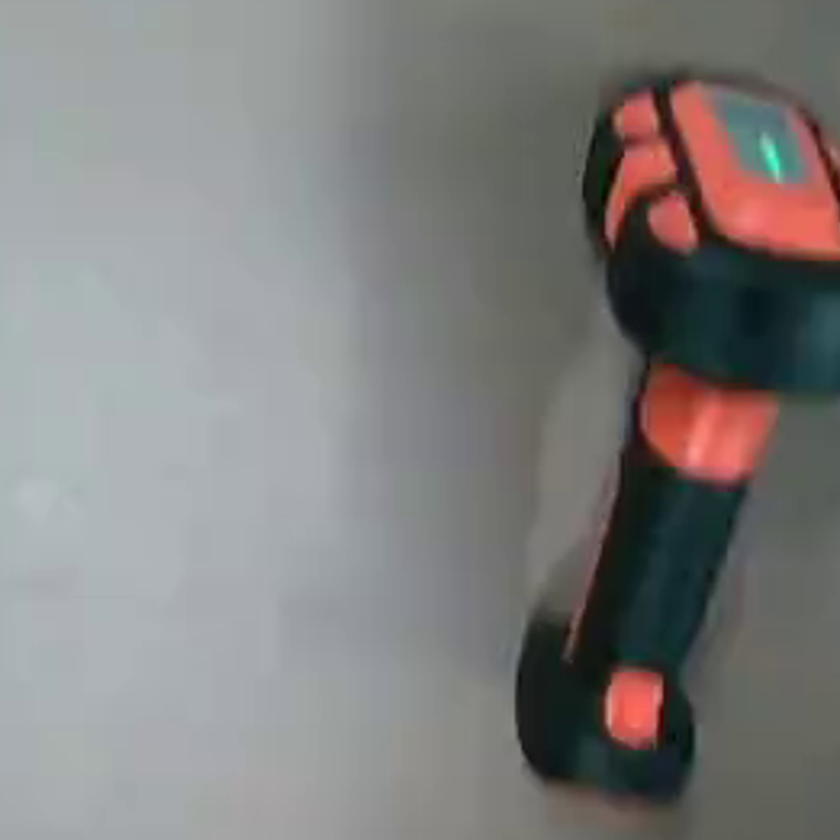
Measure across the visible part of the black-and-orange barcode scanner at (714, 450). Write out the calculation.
True size ≈ 19.7 cm
Opposite edges: (669, 796), (763, 87)
Size in pixels = √((763 - 669)² + (796 - 87)²) = 715 px
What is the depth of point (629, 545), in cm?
33.2
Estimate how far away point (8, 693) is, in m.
0.426
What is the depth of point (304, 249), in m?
0.369
